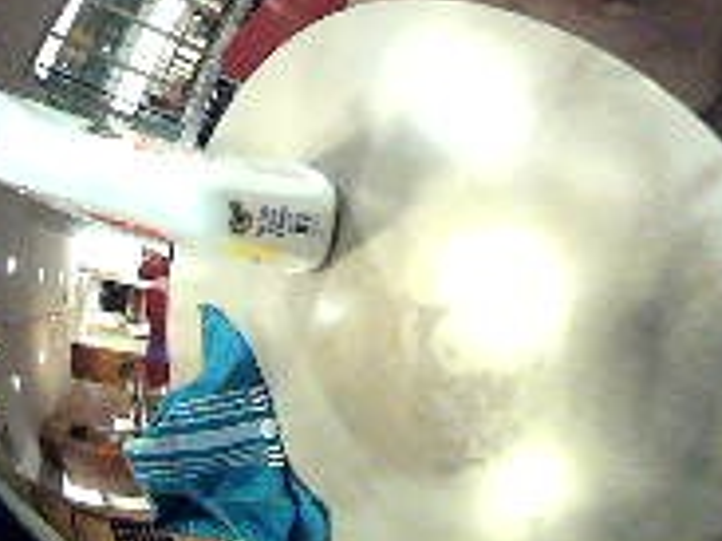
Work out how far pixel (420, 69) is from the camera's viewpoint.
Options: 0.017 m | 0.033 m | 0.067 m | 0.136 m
0.136 m
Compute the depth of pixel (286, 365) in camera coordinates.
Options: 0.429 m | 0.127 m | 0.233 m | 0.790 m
0.233 m
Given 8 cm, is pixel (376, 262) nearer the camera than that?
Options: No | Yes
No
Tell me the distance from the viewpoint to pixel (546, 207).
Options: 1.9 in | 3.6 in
3.6 in
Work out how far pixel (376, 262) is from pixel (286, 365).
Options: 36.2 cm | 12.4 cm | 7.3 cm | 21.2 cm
12.4 cm
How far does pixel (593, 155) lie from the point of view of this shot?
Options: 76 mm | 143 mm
76 mm
